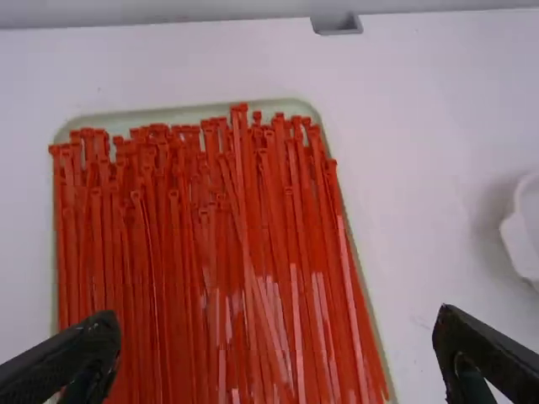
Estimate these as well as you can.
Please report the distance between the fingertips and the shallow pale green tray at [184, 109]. It measures 291 mm.
